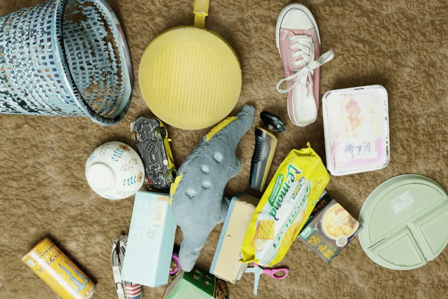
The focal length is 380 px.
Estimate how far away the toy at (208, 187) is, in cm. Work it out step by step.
Edges: (243, 106), (191, 269)
True size ≈ 32.5 cm
Size in the image = sqrt((243 - 191)^2 + (269 - 106)^2) = 171 px
Distance = focal length * true size / size in the image = 380 * 32.5 / 171 = 72.2 cm
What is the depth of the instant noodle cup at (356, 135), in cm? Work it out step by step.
Edges: (354, 87), (354, 173)
True size ≈ 17.8 cm
Size in the image = 173 - 87 = 86 px
Distance = focal length * true size / size in the image = 380 * 17.8 / 86 = 78.7 cm
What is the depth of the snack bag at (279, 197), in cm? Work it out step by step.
Edges: (309, 143), (242, 263)
True size ≈ 26.6 cm
Size in the image = sqrt((309 - 242)^2 + (263 - 143)^2) = 137 px
Distance = focal length * true size / size in the image = 380 * 26.6 / 137 = 73.8 cm
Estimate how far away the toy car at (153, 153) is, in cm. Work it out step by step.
Edges: (143, 116), (167, 190)
True size ≈ 15.3 cm
Size in the image = sqrt((167 - 143)^2 + (190 - 116)^2) = 78 px
Distance = focal length * true size / size in the image = 380 * 15.3 / 78 = 74.5 cm
